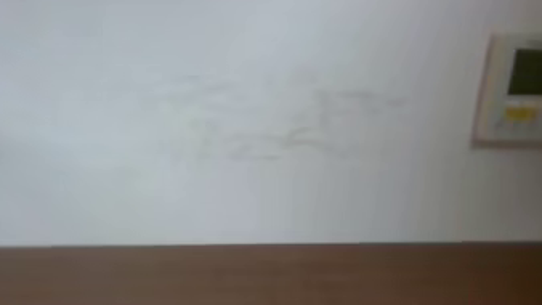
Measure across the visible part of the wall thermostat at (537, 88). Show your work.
Real span ≈ 12.7 cm
Opposite edges: (537, 36), (537, 143)
Span in the image = 143 - 36 = 107 px
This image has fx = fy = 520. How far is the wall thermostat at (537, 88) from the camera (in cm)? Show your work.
Depth = focal length × real span / span in the image = 520 × 12.7 / 107 = 61.7 cm
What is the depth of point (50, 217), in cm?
63.2
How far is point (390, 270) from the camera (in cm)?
61.4
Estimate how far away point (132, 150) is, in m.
0.605
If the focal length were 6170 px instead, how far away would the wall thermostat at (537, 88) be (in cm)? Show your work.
Depth = focal length × real span / span in the image = 6170 × 12.7 / 107 = 732.3 cm
